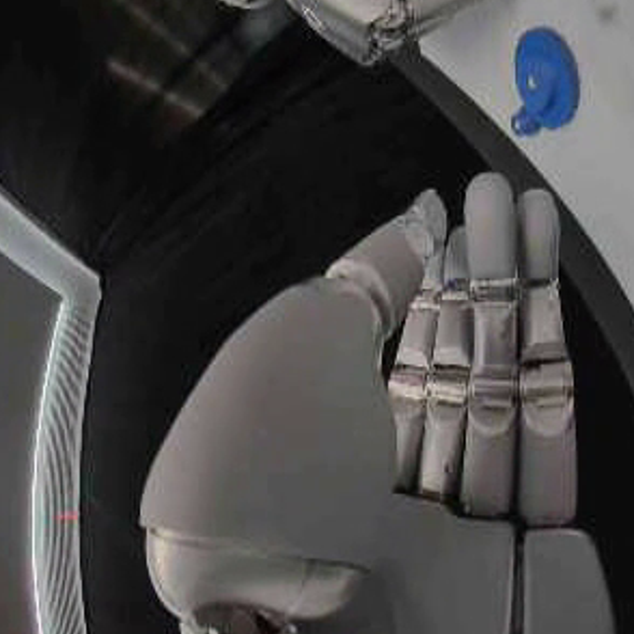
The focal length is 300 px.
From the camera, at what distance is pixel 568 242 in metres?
0.195

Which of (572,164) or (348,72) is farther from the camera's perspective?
(348,72)

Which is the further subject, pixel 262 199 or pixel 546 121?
pixel 262 199

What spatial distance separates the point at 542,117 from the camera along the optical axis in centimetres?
15.1

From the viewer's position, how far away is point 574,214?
17.2 centimetres

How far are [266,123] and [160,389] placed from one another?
0.951 metres

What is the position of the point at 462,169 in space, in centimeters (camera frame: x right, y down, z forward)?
(37.4, -31.5, 65.9)

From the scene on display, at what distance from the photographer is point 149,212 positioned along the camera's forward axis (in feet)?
4.563

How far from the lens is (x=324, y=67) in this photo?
43.27 inches

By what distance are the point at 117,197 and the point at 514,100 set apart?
1.645 meters

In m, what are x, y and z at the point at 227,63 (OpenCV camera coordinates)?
(-0.387, -0.818, 0.994)

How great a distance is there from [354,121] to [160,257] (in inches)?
37.43

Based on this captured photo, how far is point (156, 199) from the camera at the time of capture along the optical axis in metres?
1.354

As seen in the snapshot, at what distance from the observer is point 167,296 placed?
3.599 feet

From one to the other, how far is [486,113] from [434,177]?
49.1 cm

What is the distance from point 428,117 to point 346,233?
408 millimetres

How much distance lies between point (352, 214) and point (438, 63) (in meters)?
0.501

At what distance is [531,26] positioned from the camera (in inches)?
5.13

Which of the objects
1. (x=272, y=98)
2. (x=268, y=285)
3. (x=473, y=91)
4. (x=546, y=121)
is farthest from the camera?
(x=272, y=98)

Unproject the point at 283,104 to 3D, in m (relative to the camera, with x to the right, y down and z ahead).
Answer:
(-0.162, -0.738, 1.140)

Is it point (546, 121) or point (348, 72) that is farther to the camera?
point (348, 72)

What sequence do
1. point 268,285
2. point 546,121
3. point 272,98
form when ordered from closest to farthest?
point 546,121 < point 268,285 < point 272,98

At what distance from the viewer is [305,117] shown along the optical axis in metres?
1.044
